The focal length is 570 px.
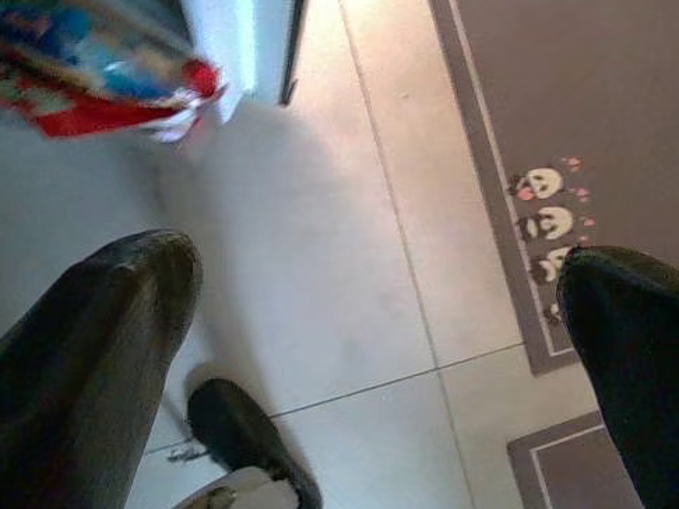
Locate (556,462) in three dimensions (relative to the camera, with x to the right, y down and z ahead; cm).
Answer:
(26.0, 24.7, 70.1)

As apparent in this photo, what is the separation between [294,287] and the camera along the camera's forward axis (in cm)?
64.9

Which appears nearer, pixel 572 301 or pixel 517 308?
pixel 572 301

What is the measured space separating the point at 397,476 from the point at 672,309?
646mm

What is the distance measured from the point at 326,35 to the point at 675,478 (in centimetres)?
64.4

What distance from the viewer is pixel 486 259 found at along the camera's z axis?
0.684 m

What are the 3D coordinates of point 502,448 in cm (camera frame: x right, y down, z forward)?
(19.2, 22.7, 68.8)

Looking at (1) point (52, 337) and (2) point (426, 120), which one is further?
(2) point (426, 120)

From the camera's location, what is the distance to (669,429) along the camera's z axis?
0.247 feet

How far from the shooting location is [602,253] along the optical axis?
0.089 meters

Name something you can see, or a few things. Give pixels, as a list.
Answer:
- red packet (35, 55)

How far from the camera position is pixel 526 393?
2.272ft

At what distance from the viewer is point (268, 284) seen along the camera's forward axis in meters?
0.644

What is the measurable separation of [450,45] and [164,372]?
66.3 cm

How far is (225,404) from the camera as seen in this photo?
24.46 inches

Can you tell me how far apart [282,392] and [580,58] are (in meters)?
0.545

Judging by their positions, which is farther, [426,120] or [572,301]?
[426,120]

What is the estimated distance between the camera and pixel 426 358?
2.209 ft
